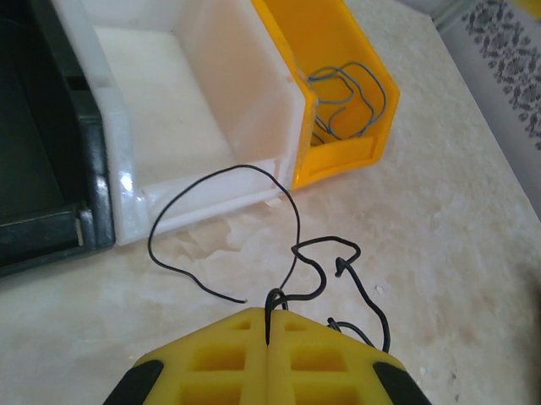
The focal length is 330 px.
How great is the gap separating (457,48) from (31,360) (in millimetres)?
820

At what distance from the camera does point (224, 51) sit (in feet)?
0.783

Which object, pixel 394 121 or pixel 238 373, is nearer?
pixel 238 373

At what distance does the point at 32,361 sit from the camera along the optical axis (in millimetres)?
152

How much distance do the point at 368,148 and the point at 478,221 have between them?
0.243 m

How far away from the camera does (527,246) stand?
0.478m

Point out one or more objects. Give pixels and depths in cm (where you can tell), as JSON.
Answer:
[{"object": "counter", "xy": [439, 253], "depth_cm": 35.6}, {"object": "black cables", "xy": [297, 224]}, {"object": "white bin", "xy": [126, 194], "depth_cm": 15.4}]

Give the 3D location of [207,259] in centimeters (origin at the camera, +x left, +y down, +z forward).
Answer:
(3.7, 3.5, 21.7)

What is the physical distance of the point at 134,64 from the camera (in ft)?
0.808

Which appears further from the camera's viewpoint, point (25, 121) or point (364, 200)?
point (364, 200)

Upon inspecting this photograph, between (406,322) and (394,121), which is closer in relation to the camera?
(406,322)

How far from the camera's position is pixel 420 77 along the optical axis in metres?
0.526

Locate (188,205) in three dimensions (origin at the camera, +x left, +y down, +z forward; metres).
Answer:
(0.042, 0.000, 0.182)

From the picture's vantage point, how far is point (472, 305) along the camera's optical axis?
347mm

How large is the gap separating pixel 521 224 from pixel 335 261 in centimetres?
40.0

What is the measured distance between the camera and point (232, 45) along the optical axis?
232 mm

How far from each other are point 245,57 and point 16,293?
19.0 centimetres

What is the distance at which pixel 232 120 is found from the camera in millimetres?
250
